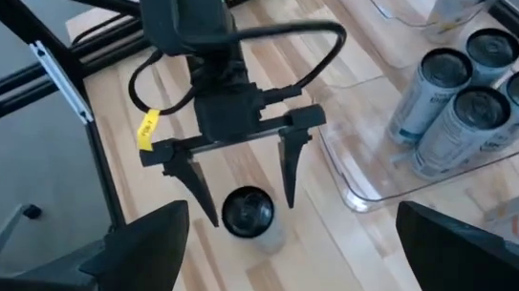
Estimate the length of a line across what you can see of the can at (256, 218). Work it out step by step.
Real span ≈ 5.0 cm
Endpoints: (245, 239), (269, 196)
Apparent span = sqrt((269 - 245)^2 + (239 - 196)^2) = 49 px
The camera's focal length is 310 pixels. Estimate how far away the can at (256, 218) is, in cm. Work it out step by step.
Distance = focal length * real span / apparent span = 310 * 5.0 / 49 = 31.6 cm
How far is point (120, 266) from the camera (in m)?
0.07
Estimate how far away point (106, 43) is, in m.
0.64
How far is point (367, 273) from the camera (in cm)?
42.1
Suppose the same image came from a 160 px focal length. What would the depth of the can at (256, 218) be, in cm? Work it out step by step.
Distance = focal length * real span / apparent span = 160 * 5.0 / 49 = 16.3 cm
